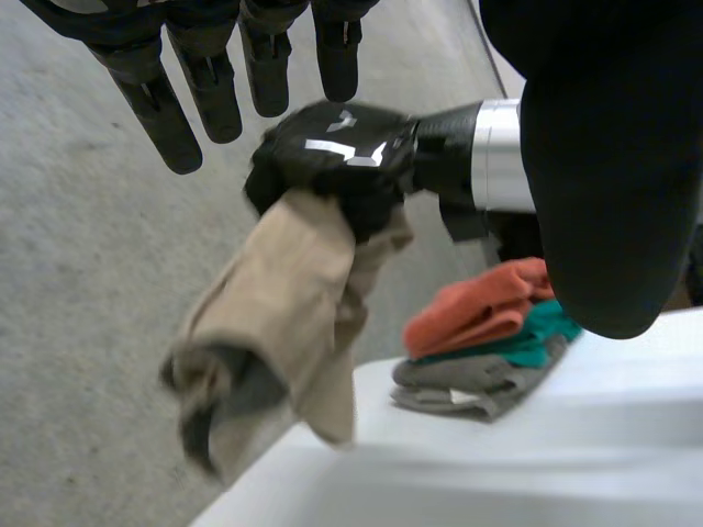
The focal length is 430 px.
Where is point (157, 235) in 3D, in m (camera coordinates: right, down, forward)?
(-0.314, -0.051, 0.693)

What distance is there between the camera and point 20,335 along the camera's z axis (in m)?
0.524

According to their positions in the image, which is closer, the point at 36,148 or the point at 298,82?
the point at 36,148

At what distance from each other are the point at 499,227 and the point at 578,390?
1.381 m

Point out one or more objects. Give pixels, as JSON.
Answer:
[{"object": "tan garment", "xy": [275, 328]}]

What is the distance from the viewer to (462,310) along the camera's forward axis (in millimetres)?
585

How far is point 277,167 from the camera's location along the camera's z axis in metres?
0.293

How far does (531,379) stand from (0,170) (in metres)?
0.734

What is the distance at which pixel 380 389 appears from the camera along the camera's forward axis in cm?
77.8

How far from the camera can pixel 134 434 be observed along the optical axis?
593 mm

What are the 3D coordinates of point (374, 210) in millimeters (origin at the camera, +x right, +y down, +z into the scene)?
(14, -38, 286)

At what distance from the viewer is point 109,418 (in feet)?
1.884

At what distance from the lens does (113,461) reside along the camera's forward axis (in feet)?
1.854

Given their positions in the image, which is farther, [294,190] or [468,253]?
[468,253]

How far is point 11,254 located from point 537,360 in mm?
685

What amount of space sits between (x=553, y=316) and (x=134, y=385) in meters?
0.592

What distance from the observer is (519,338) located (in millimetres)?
564
